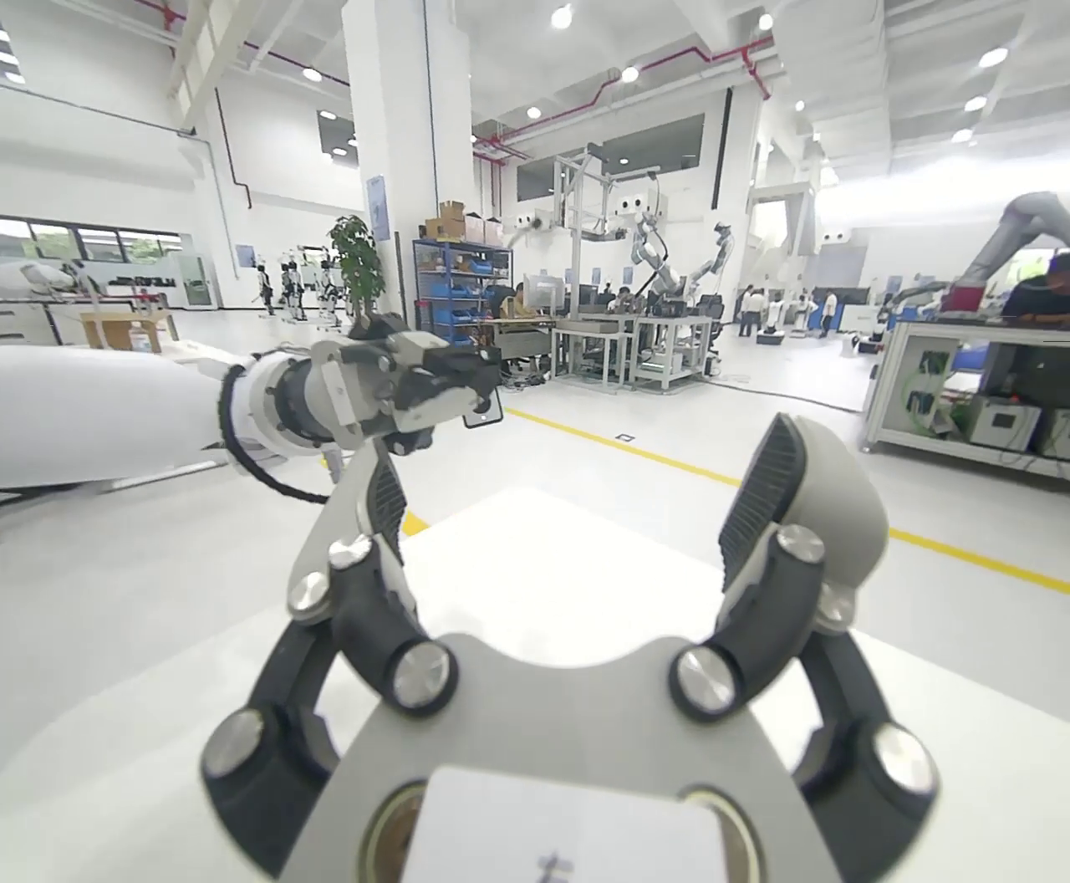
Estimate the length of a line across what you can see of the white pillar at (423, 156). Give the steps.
True size ≈ 135.5 cm
Edge pixels: (360, 164), (472, 150)
Size in the image = √((472 - 360)² + (164 - 150)²) = 113 px
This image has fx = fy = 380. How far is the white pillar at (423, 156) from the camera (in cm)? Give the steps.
Distance from the camera = focal length · true size / size in the image = 380 · 135.5 / 113 = 455.7 cm
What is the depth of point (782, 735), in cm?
33.5
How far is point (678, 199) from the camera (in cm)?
619.2
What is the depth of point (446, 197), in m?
4.783
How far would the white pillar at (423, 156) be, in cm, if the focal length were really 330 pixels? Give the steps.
Distance from the camera = focal length · true size / size in the image = 330 · 135.5 / 113 = 395.7 cm
